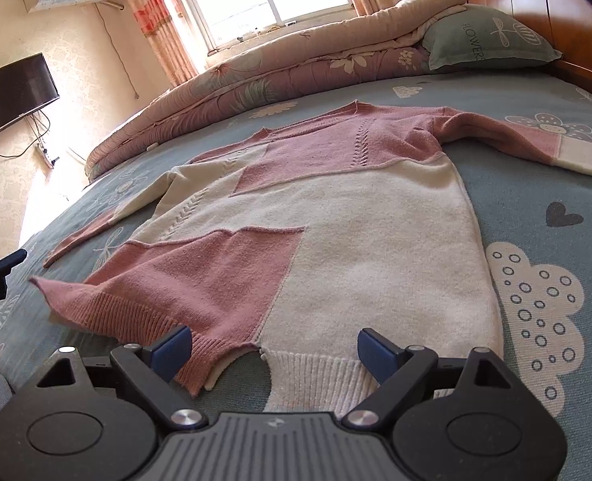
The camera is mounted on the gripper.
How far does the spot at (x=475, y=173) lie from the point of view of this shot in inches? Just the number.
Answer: 10.4
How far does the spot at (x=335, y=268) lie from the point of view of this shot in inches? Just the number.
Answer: 8.5
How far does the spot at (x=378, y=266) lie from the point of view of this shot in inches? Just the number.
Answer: 8.0
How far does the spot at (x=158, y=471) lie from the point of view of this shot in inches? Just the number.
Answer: 1.4
